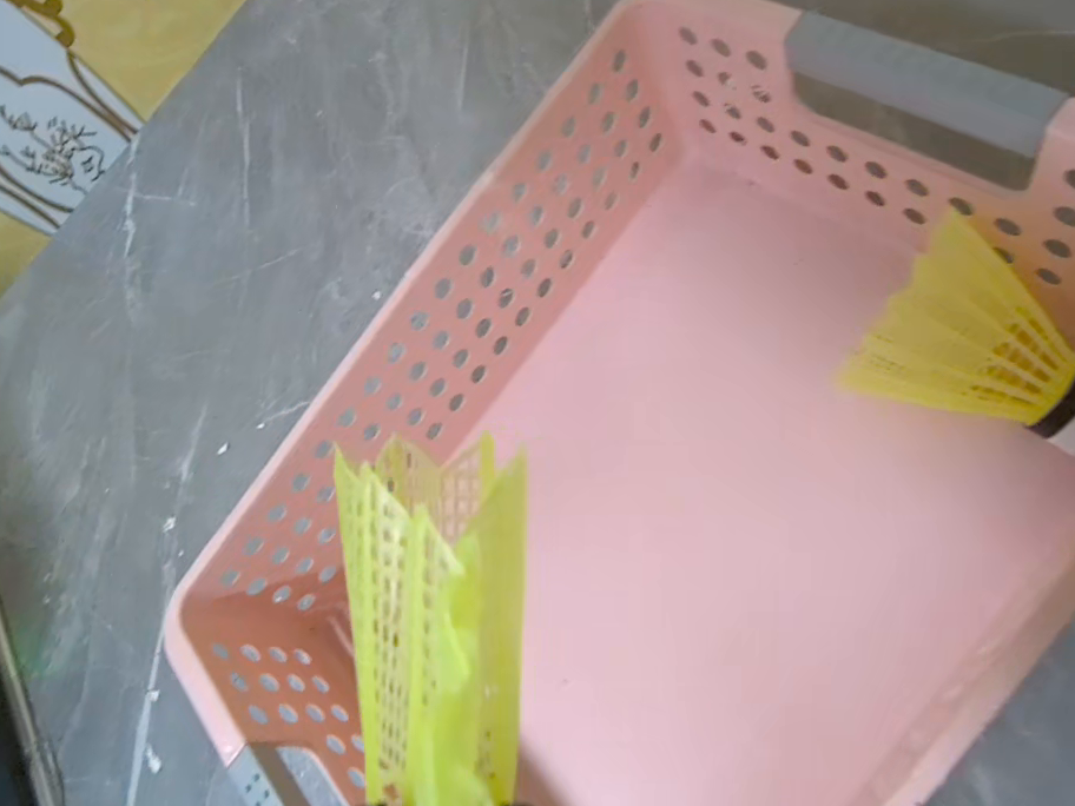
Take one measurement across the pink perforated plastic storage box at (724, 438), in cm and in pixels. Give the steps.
Physical size ≈ 21.1 cm
Opposite edges: (445, 225), (1027, 670)
Size in pixels = √((1027 − 445)² + (670 − 225)²) = 733 px
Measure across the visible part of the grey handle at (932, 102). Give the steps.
Physical size ≈ 7.6 cm
Opposite edges: (787, 49), (1041, 142)
Size in pixels = √((1041 − 787)² + (142 − 49)²) = 270 px
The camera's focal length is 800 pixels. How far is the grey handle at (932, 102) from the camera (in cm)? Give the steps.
Distance from the camera = focal length × physical size / size in pixels = 800 × 7.6 / 270 = 22.5 cm
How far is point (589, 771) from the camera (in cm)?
28.9
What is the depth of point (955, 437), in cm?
26.9
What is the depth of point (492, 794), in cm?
8.4
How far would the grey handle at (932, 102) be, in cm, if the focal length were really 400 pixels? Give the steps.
Distance from the camera = focal length × physical size / size in pixels = 400 × 7.6 / 270 = 11.3 cm
